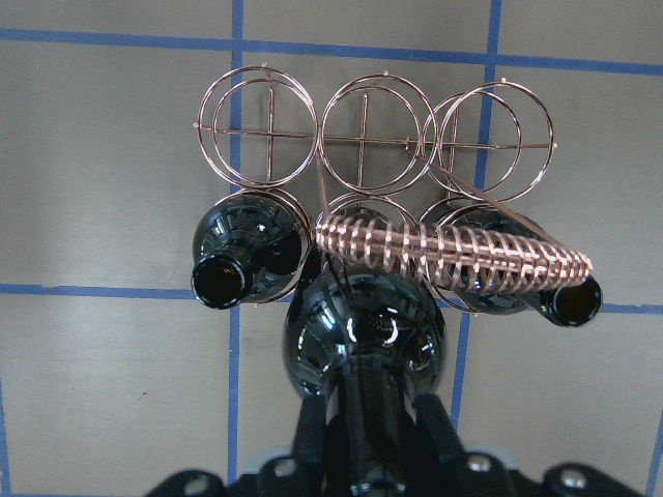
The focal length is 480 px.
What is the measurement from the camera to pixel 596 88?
18.02 inches

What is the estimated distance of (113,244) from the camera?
46.9 centimetres

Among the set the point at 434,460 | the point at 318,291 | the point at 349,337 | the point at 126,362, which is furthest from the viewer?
the point at 126,362

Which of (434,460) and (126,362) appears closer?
(434,460)

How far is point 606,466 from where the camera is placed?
54.2 cm

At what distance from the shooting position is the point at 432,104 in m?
0.454

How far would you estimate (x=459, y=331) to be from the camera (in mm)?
502

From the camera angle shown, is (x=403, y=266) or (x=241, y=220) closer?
(x=403, y=266)

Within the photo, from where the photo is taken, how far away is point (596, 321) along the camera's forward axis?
0.506m

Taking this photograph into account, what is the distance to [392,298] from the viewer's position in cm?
19.5

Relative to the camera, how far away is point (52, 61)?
43.3cm

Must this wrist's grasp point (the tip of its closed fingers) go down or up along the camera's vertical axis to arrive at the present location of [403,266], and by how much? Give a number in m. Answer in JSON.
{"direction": "up", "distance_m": 0.053}

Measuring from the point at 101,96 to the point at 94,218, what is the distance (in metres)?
0.115

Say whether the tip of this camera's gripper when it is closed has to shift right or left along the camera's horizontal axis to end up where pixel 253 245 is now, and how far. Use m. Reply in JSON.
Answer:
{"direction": "left", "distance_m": 0.060}

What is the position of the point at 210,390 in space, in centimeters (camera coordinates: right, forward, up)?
(-13.3, 50.3, -15.3)

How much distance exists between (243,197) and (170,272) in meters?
0.187

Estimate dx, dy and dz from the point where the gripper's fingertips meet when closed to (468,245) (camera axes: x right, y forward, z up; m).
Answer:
(0.033, 0.000, 0.060)

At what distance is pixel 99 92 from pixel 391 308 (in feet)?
1.258

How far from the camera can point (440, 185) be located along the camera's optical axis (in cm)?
44.3

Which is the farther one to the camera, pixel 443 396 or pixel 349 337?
pixel 443 396

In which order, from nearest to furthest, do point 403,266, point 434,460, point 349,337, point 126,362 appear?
point 434,460 < point 403,266 < point 349,337 < point 126,362

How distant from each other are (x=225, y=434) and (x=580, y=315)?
40.4 cm

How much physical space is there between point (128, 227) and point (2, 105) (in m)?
0.157

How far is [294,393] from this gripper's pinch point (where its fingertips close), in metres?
0.366

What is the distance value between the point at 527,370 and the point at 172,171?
42.0 cm

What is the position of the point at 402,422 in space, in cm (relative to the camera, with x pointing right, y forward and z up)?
(1.9, 14.0, -5.2)

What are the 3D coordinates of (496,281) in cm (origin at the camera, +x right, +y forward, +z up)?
(5.3, 15.9, -1.2)
